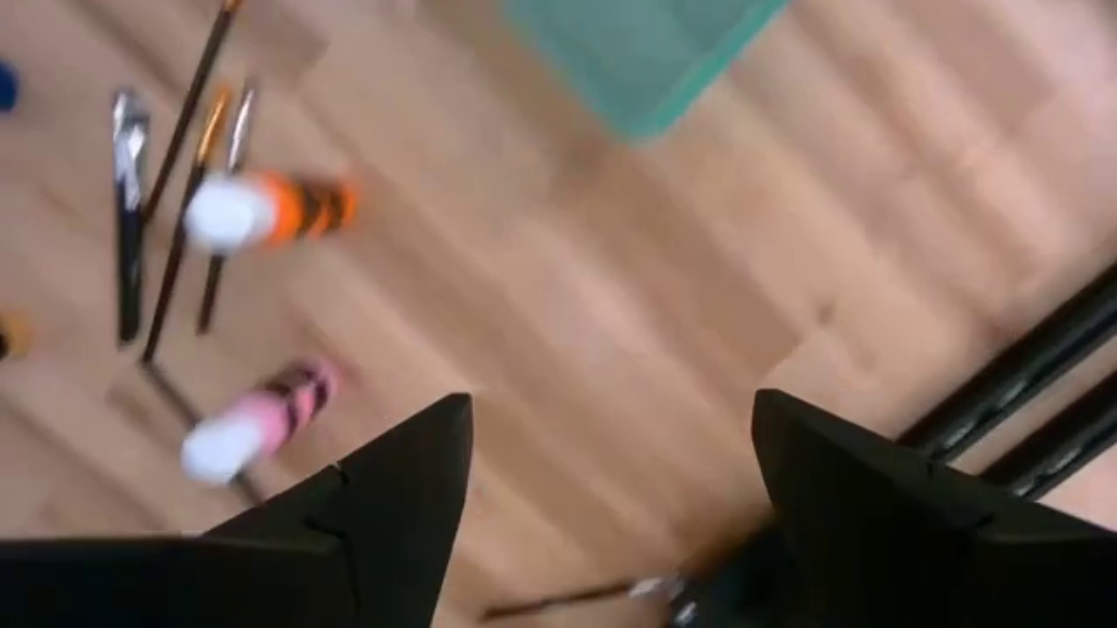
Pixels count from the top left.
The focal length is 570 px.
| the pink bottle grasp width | 0.03m. |
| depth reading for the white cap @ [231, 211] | 0.23m. |
